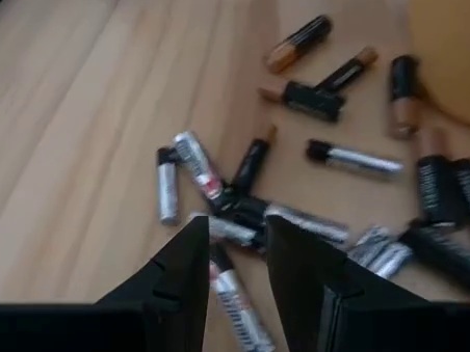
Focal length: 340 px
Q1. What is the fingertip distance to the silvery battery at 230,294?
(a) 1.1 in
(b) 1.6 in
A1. (b)

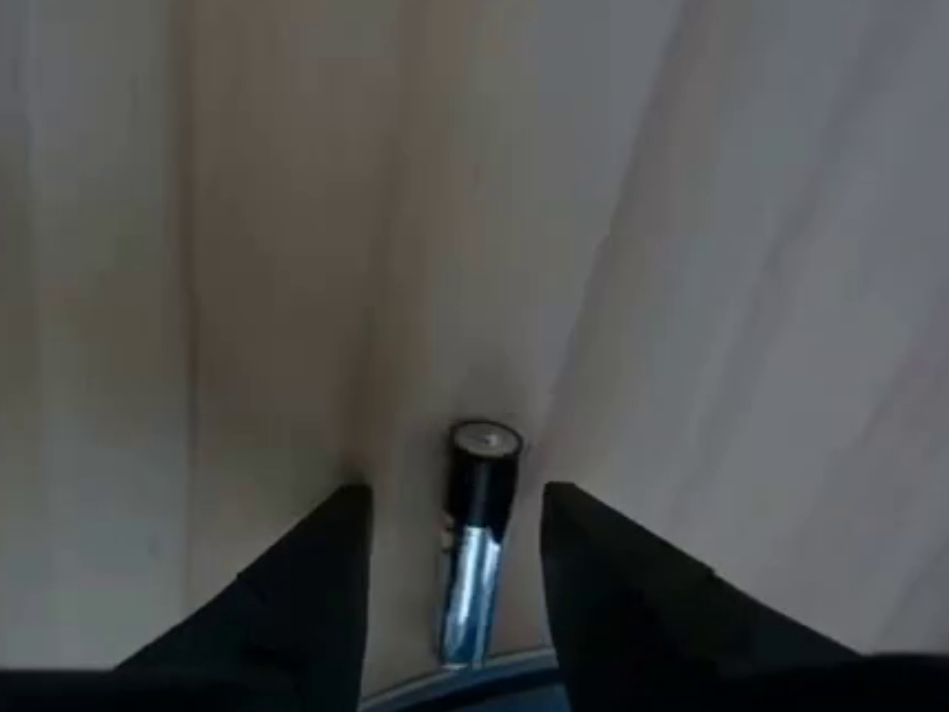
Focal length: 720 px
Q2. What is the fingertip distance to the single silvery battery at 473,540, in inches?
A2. 0.3 in

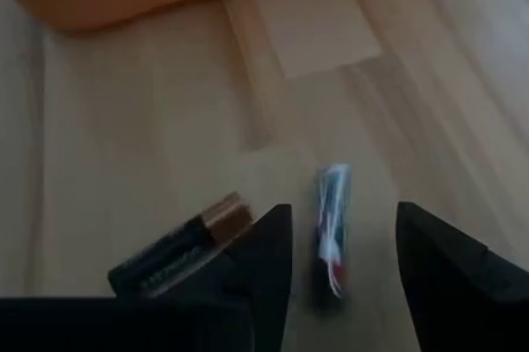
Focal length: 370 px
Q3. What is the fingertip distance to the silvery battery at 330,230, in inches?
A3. 0.2 in

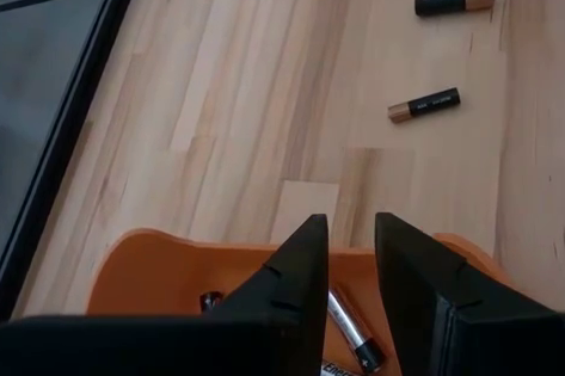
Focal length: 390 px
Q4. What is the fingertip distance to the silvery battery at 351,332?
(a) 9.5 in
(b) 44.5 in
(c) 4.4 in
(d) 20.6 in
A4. (c)

